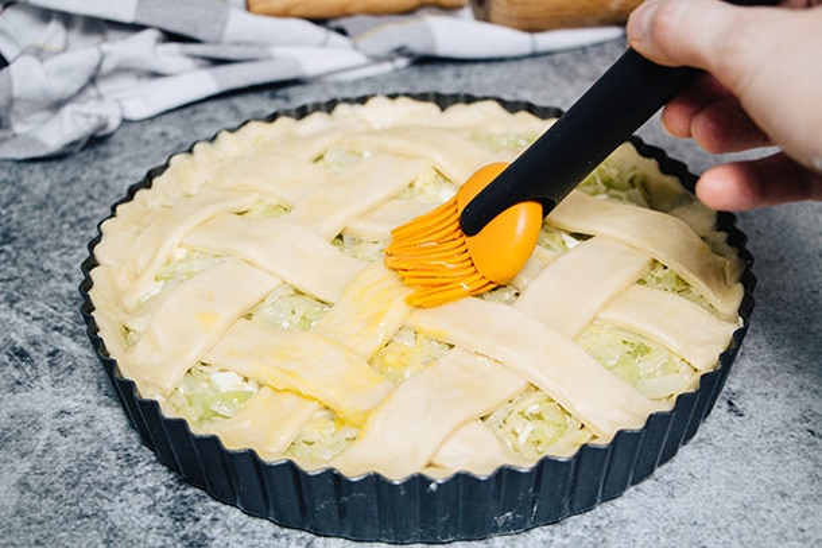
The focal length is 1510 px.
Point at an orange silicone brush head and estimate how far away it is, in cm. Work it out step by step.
Position in the image: (462, 253)
Opposite edges: (399, 275), (542, 210)
Apparent size = √((542 - 399)² + (275 - 210)²) = 157 px
True size ≈ 6.0 cm
Depth = focal length × true size / apparent size = 1510 × 6.0 / 157 = 57.7 cm
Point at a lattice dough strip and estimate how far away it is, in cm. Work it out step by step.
Position in the image: (541, 361)
Opposite edges: (414, 310), (646, 418)
Apparent size = √((646 - 414)² + (418 - 310)²) = 256 px
True size ≈ 9.3 cm
Depth = focal length × true size / apparent size = 1510 × 9.3 / 256 = 54.9 cm
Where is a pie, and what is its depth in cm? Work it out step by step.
Position in the image: (342, 327)
Opposite edges: (95, 279), (736, 311)
Apparent size = √((736 - 95)² + (311 - 279)²) = 642 px
True size ≈ 24.7 cm
Depth = focal length × true size / apparent size = 1510 × 24.7 / 642 = 58.1 cm
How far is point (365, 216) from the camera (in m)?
0.625
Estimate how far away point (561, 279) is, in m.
0.580
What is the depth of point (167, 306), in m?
0.581
